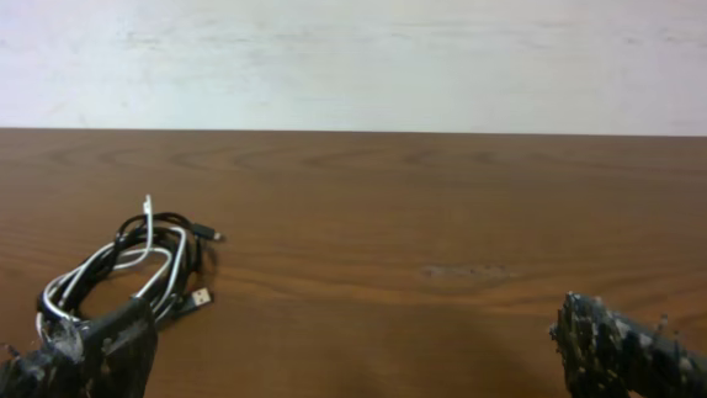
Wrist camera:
- what depth is the spot at (226, 355) at
Use m. Roughly is fine. Digits only.
= 0.29
- If you stretched a string from the spot at (271, 391) straight to the spot at (357, 382), how long would it be? Use m. Roughly is fine. Digits only.
= 0.06
- Distance from the spot at (535, 133) to the spot at (101, 32)? Use m. Roughly is fine. Digits only.
= 0.66
- What's the distance from my viewpoint to the spot at (36, 11)? Use m. Roughly is fine. Digits only.
= 0.58
- What's the range from the camera to the spot at (627, 74)? Use m. Roughly is fine. Digits only.
= 0.53
